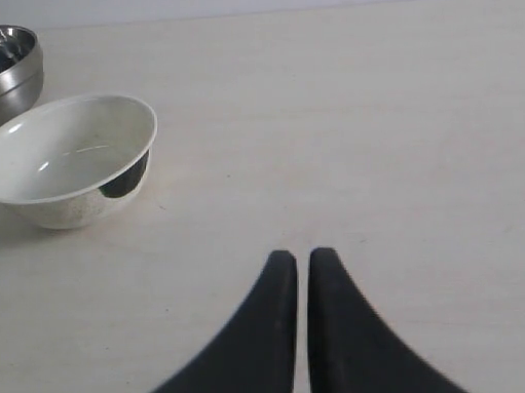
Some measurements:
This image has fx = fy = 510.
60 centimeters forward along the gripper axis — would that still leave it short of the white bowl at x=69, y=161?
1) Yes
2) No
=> 2
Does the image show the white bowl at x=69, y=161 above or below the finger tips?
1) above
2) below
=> 1
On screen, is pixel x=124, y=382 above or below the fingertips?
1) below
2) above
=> 1
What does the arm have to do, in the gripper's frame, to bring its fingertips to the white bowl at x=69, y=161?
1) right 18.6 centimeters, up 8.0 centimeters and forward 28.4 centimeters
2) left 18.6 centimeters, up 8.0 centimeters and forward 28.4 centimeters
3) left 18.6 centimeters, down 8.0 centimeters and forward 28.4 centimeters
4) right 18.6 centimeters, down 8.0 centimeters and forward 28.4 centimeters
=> 3
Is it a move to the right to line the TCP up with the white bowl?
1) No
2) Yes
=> 1
